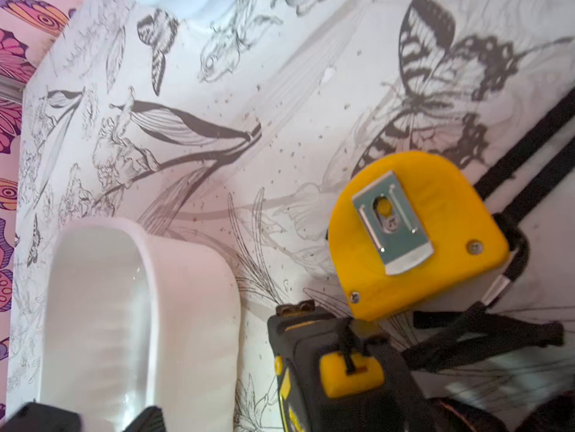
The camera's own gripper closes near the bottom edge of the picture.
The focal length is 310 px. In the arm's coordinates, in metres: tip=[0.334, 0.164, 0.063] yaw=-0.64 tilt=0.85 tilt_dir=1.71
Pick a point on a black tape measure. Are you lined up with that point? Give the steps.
Black tape measure: at (340, 413)
Going straight down, the gripper lands at: (305, 414)
Gap right in the picture ≈ 0.011 m
Gap up in the picture ≈ 0.002 m
Picture right, in the arm's axes = (cos(yaw), sin(yaw)) = (cos(-0.64), sin(-0.64)) = (0.802, -0.597)
Picture up, in the arm's axes = (-sin(yaw), cos(yaw)) = (0.597, 0.802)
Move = gap right × picture right + gap up × picture up = 0.011 × (0.802, -0.597) + 0.002 × (0.597, 0.802) = (0.010, -0.005) m
New position = tip + move = (0.334, 0.164) + (0.010, -0.005) = (0.344, 0.159) m
Distance to move = √(0.010² + (-0.005)²) = 0.011 m
Lined up (within 0.02 m)? 0.011 < 0.02, so yes
